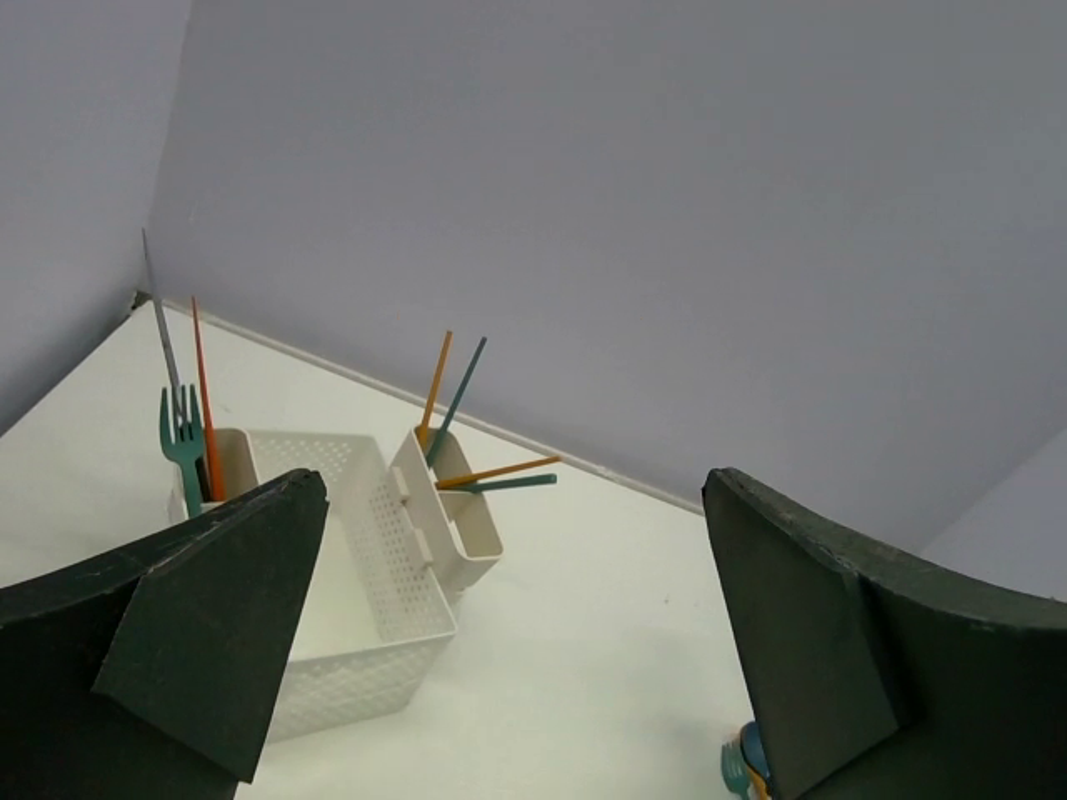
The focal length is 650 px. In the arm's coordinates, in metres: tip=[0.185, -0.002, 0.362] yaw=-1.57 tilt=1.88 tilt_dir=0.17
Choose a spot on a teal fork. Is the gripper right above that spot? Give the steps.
Teal fork: at (180, 437)
Spot straight below the gripper: below the image
Error right in the image ≈ -0.123 m
Error up in the image ≈ 0.179 m
Image right, in the arm's axes = (cos(yaw), sin(yaw)) = (cos(-1.57), sin(-1.57)) = (0.001, -1.000)
Image up, in the arm's axes = (-sin(yaw), cos(yaw)) = (1.000, 0.001)
Move = error right × image right + error up × image up = -0.123 × (0.001, -1.000) + 0.179 × (1.000, 0.001) = (0.179, 0.123) m
Target = tip + move = (0.185, -0.002) + (0.179, 0.123) = (0.364, 0.121) m
Length of the move = √(0.179² + 0.123²) = 0.217 m
Lined up (within 0.02 m)? 0.217 ≥ 0.02, so no
